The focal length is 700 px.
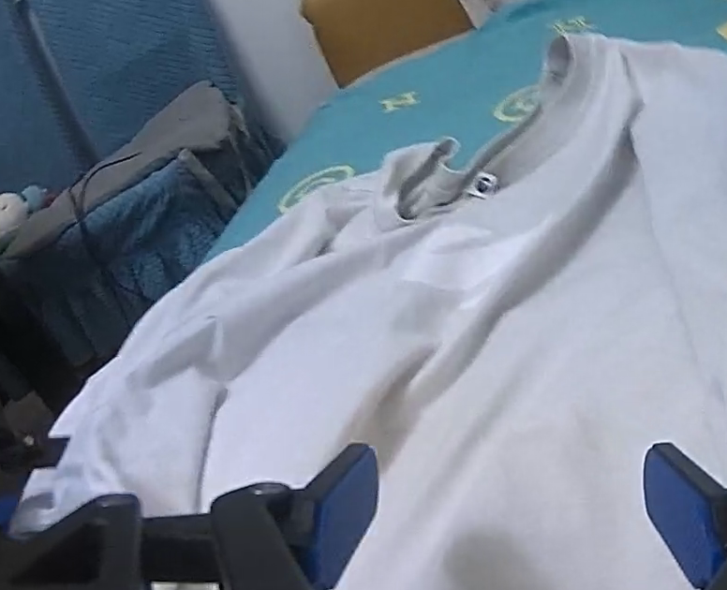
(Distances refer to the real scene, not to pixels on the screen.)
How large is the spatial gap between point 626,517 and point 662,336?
8.1cm

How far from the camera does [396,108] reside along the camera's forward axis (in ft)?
2.335

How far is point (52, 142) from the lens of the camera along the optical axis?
1335mm

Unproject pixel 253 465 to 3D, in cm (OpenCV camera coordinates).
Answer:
(-4.9, 7.3, 29.2)

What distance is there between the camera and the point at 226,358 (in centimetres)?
38.3

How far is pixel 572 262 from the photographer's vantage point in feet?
0.989

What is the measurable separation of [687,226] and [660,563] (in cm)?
15.2

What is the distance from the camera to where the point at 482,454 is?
234 millimetres

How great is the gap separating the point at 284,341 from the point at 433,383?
114 millimetres

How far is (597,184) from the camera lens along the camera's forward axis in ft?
1.118

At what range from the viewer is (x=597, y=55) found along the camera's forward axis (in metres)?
0.422

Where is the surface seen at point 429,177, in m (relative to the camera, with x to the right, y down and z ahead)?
(0.042, -0.077, 0.449)

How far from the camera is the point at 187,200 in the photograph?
963 millimetres

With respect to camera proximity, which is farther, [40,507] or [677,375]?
[40,507]

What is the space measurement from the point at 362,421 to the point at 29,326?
0.664 m

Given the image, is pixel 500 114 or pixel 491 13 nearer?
pixel 500 114

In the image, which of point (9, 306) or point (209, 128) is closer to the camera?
point (9, 306)
